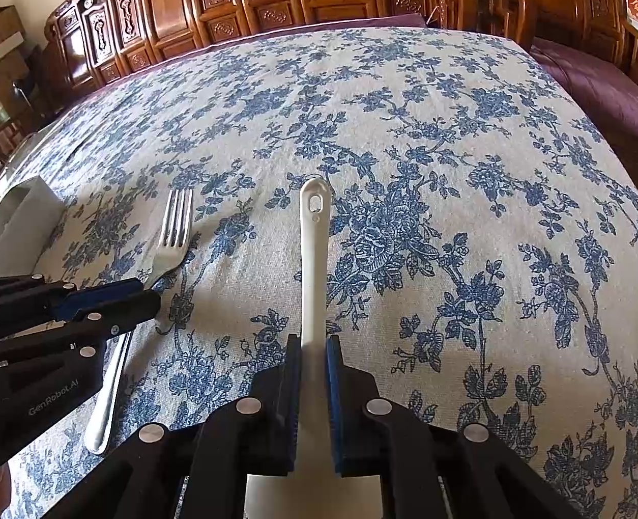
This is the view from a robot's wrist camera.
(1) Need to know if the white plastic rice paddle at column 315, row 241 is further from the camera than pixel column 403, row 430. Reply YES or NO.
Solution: YES.
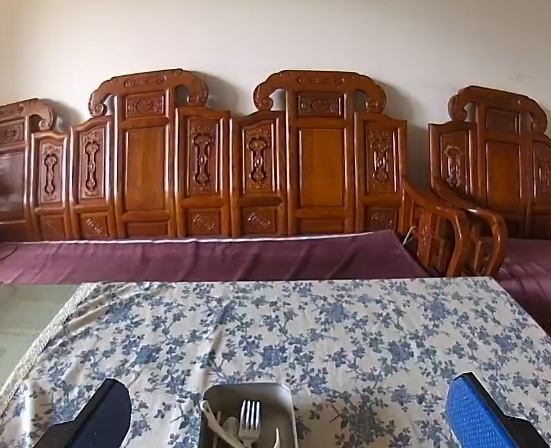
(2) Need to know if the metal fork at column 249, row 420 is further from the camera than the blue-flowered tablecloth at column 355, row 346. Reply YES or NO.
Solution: NO.
